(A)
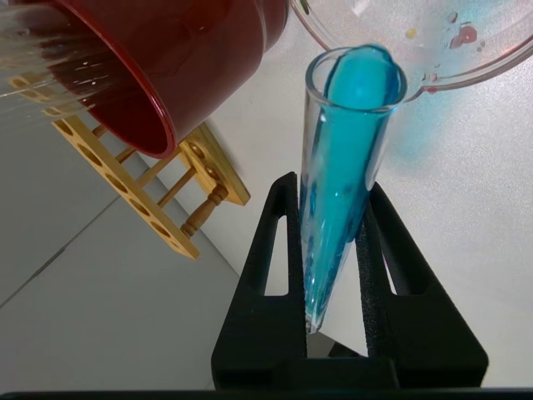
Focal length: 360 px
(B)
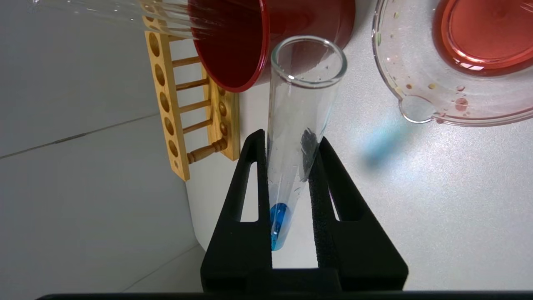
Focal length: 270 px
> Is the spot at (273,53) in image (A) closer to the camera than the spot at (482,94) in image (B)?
no
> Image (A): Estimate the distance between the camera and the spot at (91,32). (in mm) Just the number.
140
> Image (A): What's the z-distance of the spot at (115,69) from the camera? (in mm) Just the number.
166
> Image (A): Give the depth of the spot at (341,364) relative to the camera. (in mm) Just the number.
62
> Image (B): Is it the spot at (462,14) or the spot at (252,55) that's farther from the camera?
spot at (252,55)
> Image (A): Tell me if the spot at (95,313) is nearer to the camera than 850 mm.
yes
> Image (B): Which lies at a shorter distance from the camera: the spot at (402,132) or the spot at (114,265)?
spot at (402,132)
